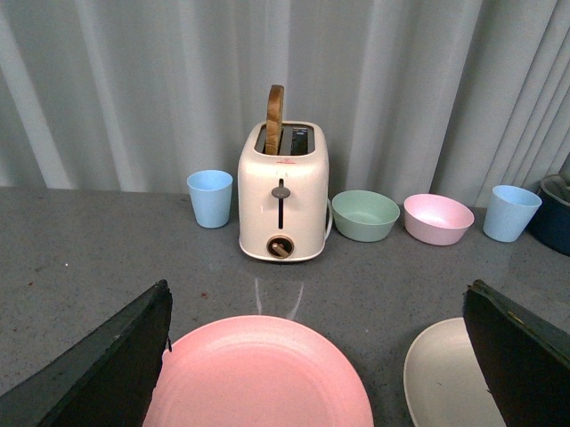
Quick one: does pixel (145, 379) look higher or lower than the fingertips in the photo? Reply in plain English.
In the photo, pixel (145, 379) appears lower than the fingertips.
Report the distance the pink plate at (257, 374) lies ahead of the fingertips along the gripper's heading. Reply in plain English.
The forward offset of the pink plate at (257, 374) from the gripper's fingertips along the gripper's axis is 18.1 centimeters.
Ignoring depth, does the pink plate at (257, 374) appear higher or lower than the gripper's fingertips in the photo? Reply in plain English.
The pink plate at (257, 374) is lower in the photo.
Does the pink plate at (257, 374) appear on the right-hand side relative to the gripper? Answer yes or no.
No
